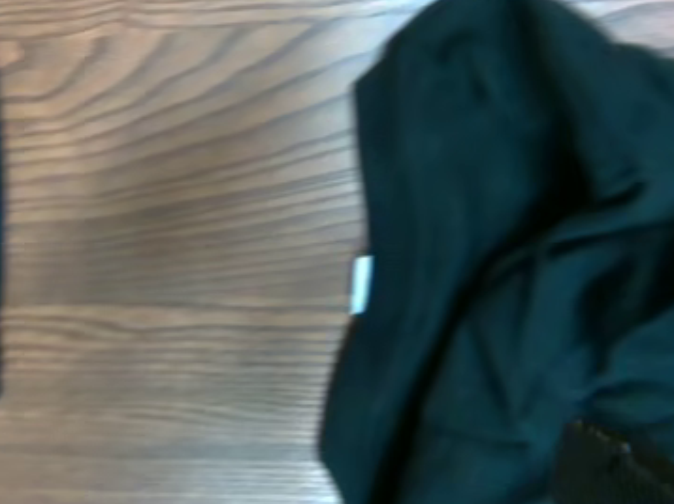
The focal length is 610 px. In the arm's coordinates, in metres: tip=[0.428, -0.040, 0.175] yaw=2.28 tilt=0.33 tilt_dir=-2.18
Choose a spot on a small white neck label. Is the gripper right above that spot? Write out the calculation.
Small white neck label: pixel (360, 281)
Spot straight below the gripper: (300, 240)
Error right in the picture ≈ 0.027 m
Error up in the picture ≈ -0.018 m
Picture right, in the arm's axes = (cos(yaw), sin(yaw)) = (cos(2.28), sin(2.28)) = (-0.651, 0.759)
Picture up, in the arm's axes = (-sin(yaw), cos(yaw)) = (-0.759, -0.651)
Move = error right × picture right + error up × picture up = 0.027 × (-0.651, 0.759) + (-0.018) × (-0.759, -0.651) = (-0.004, 0.032) m
Goal = tip + move = (0.428, -0.040) + (-0.004, 0.032) = (0.424, -0.008) m
Distance to move = √((-0.004)² + 0.032²) = 0.032 m
Lined up (within 0.02 m)? 0.032 ≥ 0.02, so no
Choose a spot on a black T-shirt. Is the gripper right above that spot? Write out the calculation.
Black T-shirt: pixel (605, 258)
Spot straight below the gripper: (300, 240)
Error right in the picture ≈ 0.123 m
Error up in the picture ≈ -0.001 m
Picture right, in the arm's axes = (cos(yaw), sin(yaw)) = (cos(2.28), sin(2.28)) = (-0.651, 0.759)
Picture up, in the arm's axes = (-sin(yaw), cos(yaw)) = (-0.759, -0.651)
Move = error right × picture right + error up × picture up = 0.123 × (-0.651, 0.759) + (-0.001) × (-0.759, -0.651) = (-0.079, 0.094) m
Goal = tip + move = (0.428, -0.040) + (-0.079, 0.094) = (0.349, 0.054) m
Distance to move = √((-0.079)² + 0.094²) = 0.123 m
Lined up (within 0.02 m)? 0.123 ≥ 0.02, so no
